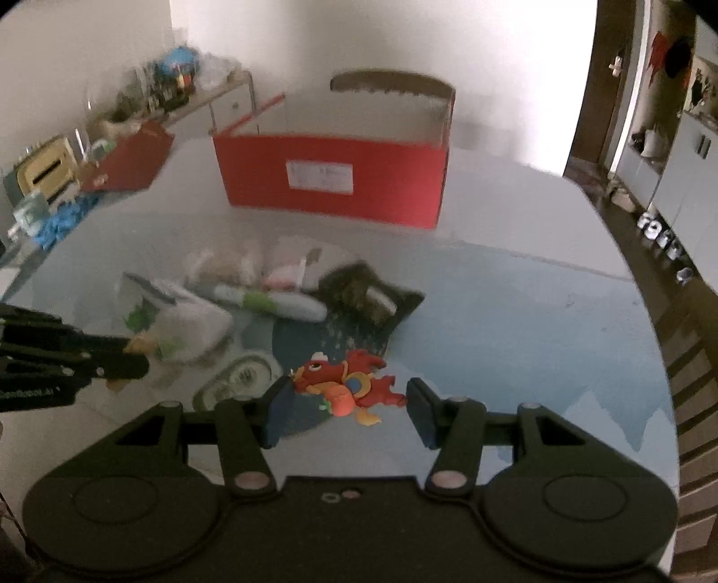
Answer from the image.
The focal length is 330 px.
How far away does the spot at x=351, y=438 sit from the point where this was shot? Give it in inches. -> 8.9 in
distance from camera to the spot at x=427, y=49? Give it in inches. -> 34.8 in
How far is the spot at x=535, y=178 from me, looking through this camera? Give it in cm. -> 47.9 cm
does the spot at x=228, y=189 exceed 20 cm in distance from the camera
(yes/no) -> yes
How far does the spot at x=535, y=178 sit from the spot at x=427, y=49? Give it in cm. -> 78.8 cm
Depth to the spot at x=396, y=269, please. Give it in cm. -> 33.7 cm
